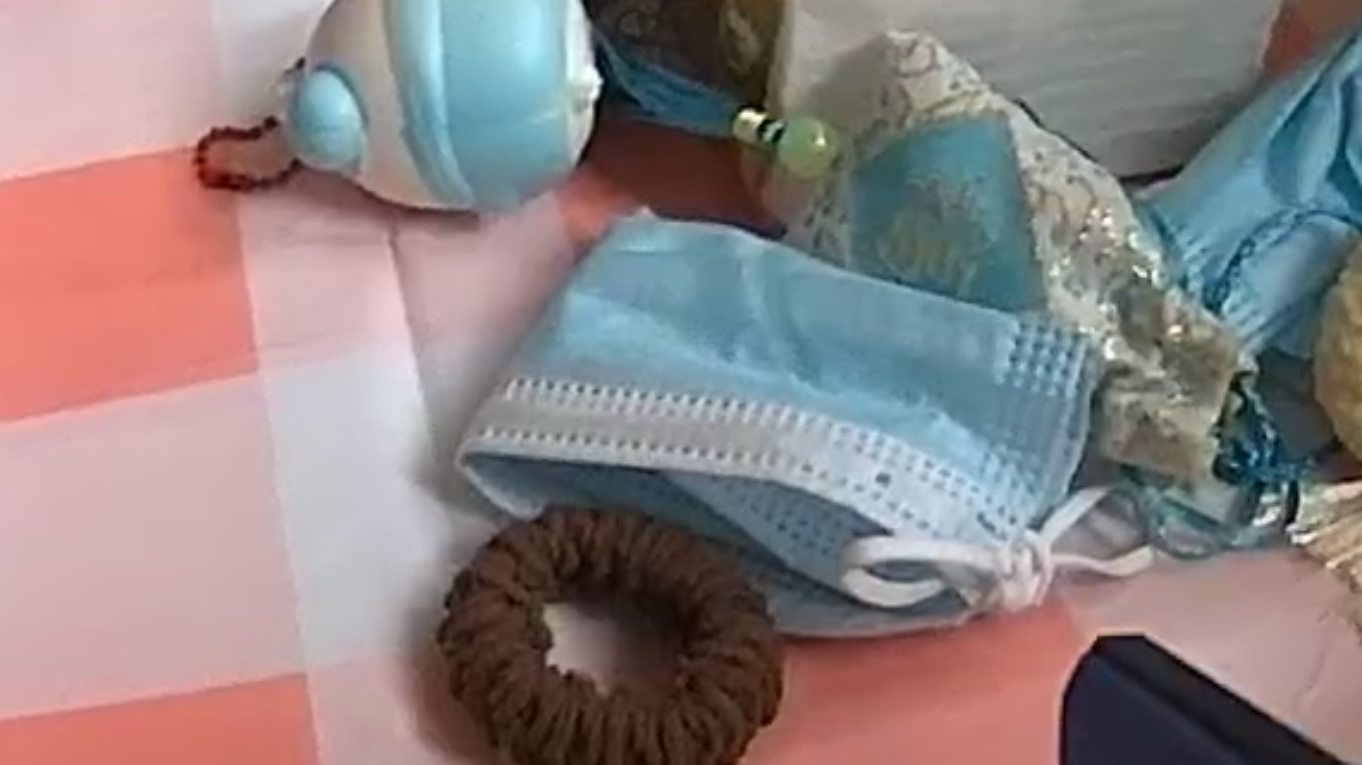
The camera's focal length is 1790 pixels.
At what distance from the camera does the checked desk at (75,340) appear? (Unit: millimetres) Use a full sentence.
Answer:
The range from the camera to the checked desk at (75,340) is 295mm.
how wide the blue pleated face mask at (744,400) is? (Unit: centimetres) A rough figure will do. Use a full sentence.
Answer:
In reality, the blue pleated face mask at (744,400) is 5cm wide.
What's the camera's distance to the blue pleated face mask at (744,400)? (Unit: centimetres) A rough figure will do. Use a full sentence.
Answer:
Relative to the camera, the blue pleated face mask at (744,400) sits at a depth of 25cm.
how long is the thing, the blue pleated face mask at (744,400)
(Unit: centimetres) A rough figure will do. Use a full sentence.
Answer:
The span of the blue pleated face mask at (744,400) along its longest direction is 10cm.
